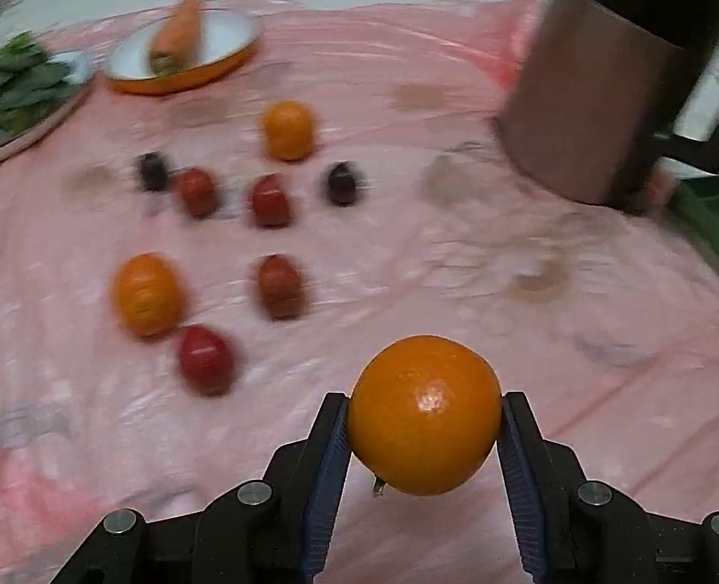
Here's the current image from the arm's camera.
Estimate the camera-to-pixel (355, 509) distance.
7.4 in.
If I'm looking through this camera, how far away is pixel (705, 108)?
17.1 in.
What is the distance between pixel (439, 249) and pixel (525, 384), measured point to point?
3.8 in.
